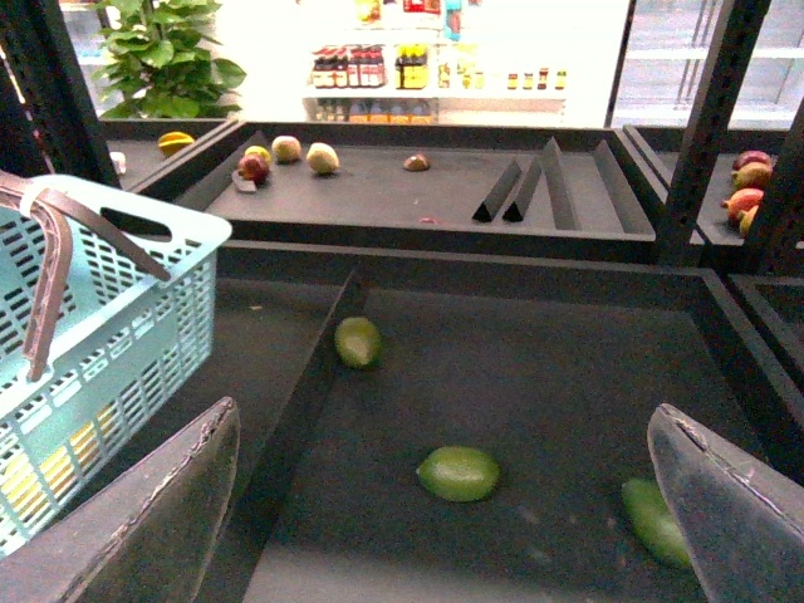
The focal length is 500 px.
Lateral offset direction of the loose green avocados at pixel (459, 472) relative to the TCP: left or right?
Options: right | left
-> right
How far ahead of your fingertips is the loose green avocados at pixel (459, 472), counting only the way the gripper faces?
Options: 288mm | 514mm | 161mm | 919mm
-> 288mm
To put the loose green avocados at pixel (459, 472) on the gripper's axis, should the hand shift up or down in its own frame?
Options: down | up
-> down
